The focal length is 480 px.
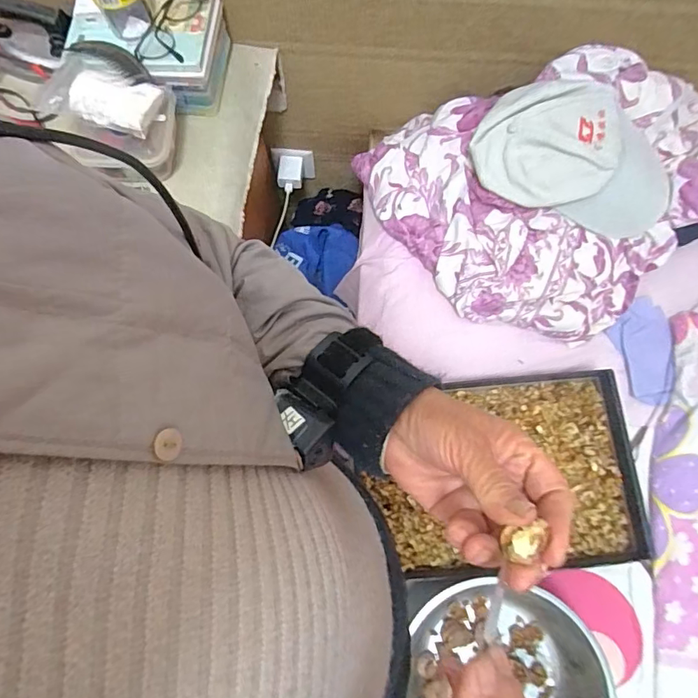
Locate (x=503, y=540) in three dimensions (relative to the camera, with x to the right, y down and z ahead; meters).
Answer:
(0.076, 0.095, 0.237)

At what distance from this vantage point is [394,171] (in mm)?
769

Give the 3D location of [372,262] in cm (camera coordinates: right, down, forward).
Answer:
(3.8, -14.2, 79.3)

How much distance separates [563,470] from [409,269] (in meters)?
0.366

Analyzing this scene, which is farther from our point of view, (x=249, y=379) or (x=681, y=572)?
(x=681, y=572)

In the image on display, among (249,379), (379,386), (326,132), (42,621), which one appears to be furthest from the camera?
(326,132)

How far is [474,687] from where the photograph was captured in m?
0.178

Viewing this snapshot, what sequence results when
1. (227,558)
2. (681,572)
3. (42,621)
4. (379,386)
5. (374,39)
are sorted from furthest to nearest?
(374,39)
(681,572)
(379,386)
(227,558)
(42,621)

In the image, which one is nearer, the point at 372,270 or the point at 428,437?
the point at 428,437

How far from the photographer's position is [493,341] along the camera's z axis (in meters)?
0.720

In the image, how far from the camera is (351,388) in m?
0.308

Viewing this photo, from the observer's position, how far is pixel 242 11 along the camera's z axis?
674 mm

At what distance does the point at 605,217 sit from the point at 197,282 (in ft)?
2.139

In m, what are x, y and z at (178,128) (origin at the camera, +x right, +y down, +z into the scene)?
(-0.239, -0.308, 0.671)

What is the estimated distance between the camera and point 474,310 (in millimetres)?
713

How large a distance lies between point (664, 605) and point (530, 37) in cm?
79.1

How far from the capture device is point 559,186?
2.143 ft

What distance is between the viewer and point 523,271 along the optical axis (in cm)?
69.5

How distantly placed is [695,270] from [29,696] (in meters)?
0.919

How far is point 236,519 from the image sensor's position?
210 mm

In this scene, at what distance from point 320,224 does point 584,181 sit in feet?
1.819

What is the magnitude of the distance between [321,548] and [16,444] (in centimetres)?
16.3

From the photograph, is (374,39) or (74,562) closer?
(74,562)
